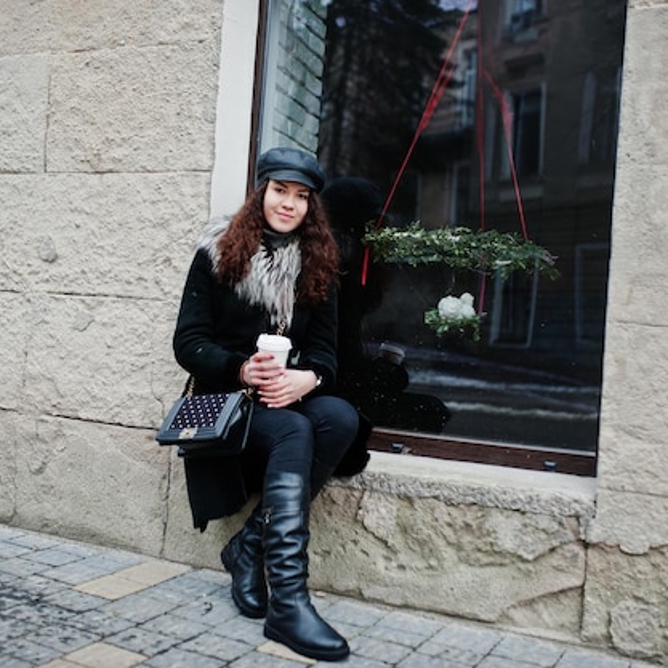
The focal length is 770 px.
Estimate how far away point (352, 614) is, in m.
2.920
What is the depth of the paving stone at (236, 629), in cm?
266.1
